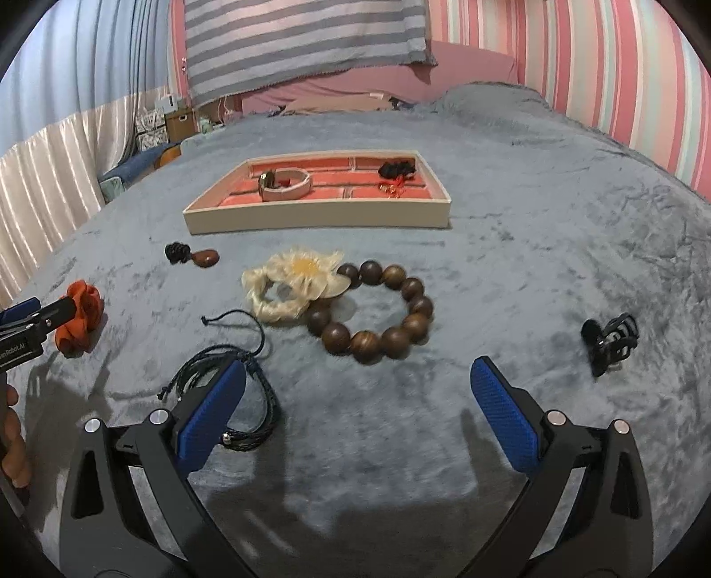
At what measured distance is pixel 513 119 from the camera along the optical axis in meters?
0.70

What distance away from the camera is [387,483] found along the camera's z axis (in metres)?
0.11

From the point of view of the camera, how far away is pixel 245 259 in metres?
0.27

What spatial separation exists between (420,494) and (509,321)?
5.78 inches

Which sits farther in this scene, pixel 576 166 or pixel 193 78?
pixel 193 78

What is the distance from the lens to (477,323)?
0.20 meters

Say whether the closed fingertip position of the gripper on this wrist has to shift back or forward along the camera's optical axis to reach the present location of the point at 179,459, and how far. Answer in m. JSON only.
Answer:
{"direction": "back", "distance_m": 0.077}

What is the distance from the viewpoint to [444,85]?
1.44 m

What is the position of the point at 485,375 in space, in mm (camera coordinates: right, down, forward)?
(51, 36, 95)

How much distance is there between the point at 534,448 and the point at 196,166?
0.85 metres

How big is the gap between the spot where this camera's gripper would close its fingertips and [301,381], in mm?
52

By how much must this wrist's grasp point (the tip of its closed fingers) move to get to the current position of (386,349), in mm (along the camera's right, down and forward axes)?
(19, 6, 42)

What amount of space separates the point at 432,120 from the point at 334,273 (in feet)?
3.85

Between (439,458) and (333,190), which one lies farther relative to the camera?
(333,190)

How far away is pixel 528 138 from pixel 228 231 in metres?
0.84

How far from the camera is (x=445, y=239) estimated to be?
286mm

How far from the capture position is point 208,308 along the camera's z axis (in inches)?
8.30

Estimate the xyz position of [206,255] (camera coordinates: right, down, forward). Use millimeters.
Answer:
(-159, -30, 264)

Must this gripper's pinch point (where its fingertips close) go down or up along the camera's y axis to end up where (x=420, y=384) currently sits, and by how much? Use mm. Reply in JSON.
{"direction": "down", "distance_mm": 27}

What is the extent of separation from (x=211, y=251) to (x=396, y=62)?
1850mm

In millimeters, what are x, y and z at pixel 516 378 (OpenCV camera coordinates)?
(110, 65, 156)

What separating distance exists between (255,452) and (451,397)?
120 millimetres

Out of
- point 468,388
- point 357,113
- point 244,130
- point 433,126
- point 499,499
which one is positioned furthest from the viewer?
point 357,113

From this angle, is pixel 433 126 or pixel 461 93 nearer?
pixel 433 126

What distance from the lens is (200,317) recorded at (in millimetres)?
203

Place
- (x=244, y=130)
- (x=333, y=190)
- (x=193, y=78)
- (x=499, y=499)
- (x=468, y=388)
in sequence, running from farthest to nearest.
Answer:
1. (x=193, y=78)
2. (x=244, y=130)
3. (x=333, y=190)
4. (x=468, y=388)
5. (x=499, y=499)

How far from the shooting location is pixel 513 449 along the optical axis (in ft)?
0.21
